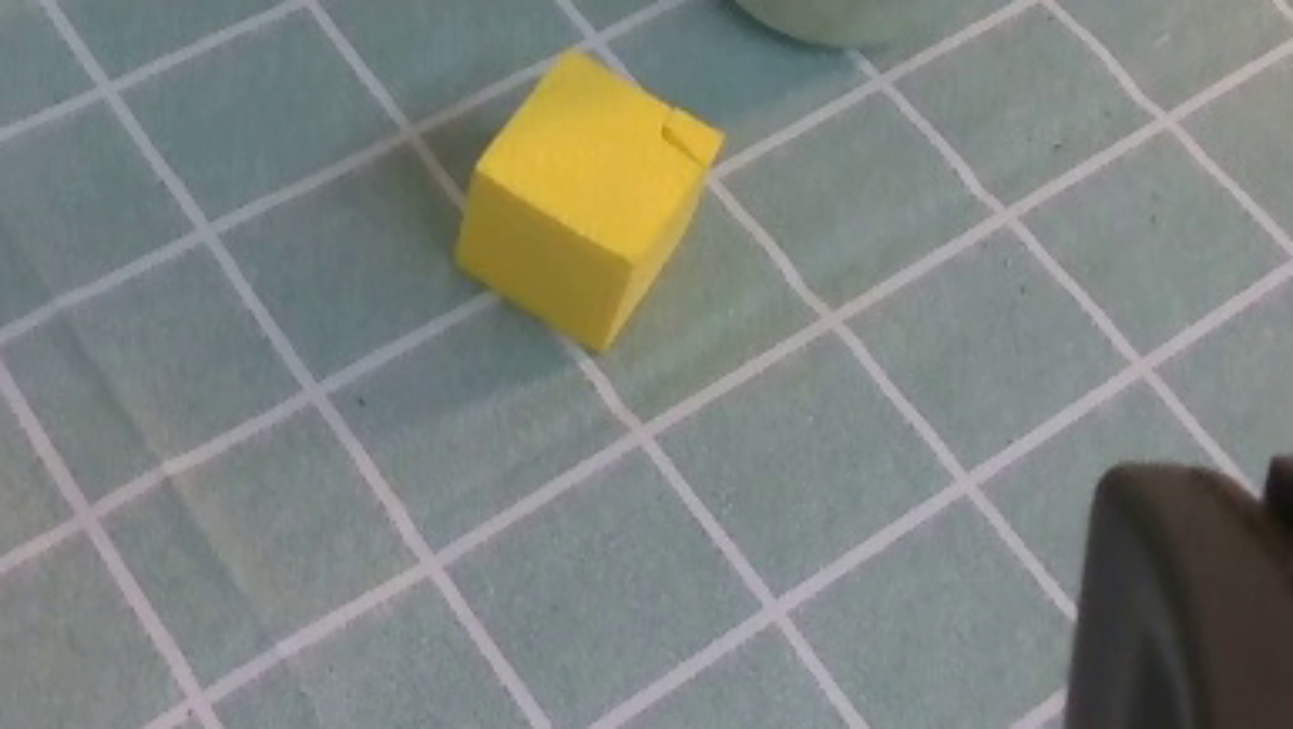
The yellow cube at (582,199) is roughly four centimetres across.
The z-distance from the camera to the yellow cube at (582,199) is thirty-seven centimetres.
